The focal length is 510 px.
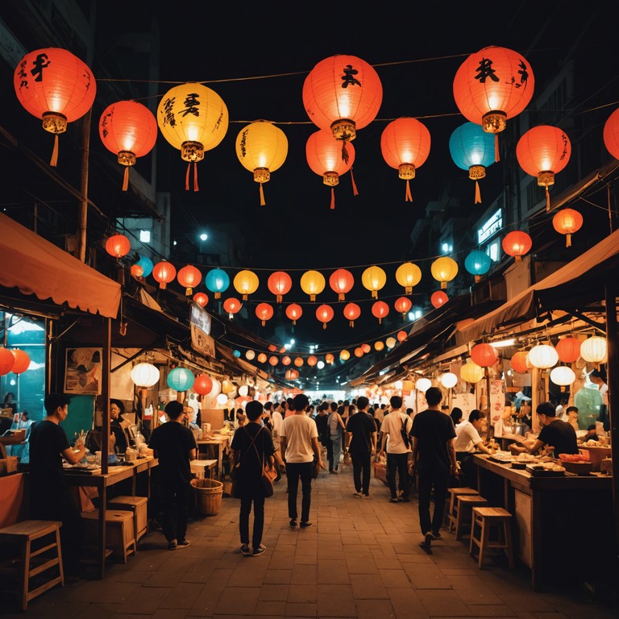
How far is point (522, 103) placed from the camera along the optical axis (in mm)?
6309

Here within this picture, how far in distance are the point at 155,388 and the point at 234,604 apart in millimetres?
15492

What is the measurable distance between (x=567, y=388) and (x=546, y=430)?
7306 millimetres

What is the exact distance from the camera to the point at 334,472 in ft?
57.3

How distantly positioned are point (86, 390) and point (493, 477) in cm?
744

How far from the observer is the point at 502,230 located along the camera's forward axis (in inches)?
992

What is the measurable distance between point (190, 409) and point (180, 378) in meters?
4.07

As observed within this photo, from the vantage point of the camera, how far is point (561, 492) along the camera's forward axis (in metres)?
6.38

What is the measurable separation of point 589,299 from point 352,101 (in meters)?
4.02

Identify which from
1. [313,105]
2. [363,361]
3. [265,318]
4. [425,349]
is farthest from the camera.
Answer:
[363,361]

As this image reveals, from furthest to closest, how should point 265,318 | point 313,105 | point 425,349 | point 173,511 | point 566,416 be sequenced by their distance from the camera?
point 265,318
point 425,349
point 566,416
point 173,511
point 313,105

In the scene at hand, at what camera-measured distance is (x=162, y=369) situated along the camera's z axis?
18891 mm

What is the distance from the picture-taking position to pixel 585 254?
7.44 meters

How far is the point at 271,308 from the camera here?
20.1m

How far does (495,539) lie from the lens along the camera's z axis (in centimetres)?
803

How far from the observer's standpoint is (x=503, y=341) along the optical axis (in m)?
12.0

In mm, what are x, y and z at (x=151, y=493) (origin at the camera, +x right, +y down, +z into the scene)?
(-2900, 3389, 9469)

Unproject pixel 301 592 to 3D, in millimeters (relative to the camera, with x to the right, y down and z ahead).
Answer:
(-89, 3302, 5996)

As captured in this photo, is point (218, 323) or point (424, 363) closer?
point (424, 363)

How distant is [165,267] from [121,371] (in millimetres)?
3927

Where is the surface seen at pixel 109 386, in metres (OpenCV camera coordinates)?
(-2.82, 1.08, 7.23)

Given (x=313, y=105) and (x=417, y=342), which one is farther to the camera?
(x=417, y=342)

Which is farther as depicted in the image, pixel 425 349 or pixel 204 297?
pixel 204 297
